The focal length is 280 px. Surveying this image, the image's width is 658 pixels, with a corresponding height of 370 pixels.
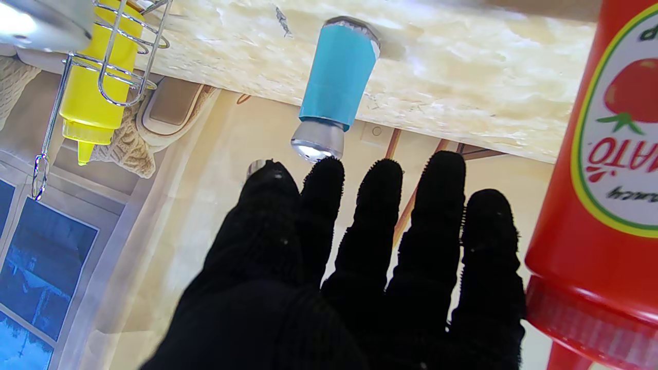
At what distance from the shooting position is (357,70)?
0.600ft

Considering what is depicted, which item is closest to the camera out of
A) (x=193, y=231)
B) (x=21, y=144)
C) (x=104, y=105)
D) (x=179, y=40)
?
(x=104, y=105)

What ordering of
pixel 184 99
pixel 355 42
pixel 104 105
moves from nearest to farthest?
pixel 355 42, pixel 104 105, pixel 184 99

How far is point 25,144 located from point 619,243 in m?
0.91

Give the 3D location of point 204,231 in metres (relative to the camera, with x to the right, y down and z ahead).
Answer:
(-0.206, 0.071, 0.475)

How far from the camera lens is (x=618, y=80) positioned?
0.299 feet

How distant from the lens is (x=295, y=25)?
20.7cm

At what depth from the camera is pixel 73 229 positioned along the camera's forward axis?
0.53 metres

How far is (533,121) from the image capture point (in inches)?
9.56

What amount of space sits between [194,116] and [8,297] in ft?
1.68

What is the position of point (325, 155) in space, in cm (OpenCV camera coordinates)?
(-0.1, -2.3, 19.1)

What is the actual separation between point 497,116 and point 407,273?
21.4 cm

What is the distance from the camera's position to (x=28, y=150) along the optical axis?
1.947 feet

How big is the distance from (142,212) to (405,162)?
46.7cm

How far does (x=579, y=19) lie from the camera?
0.406 ft

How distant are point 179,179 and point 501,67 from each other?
49.7cm

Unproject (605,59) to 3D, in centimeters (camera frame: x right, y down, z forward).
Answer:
(9.8, -4.6, 9.7)

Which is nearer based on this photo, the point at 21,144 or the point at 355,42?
the point at 355,42

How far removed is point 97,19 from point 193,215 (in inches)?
12.14

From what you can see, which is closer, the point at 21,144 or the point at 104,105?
the point at 104,105

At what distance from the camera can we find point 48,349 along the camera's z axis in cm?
49.9

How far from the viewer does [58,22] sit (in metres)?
0.07

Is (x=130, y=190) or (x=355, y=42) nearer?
(x=355, y=42)
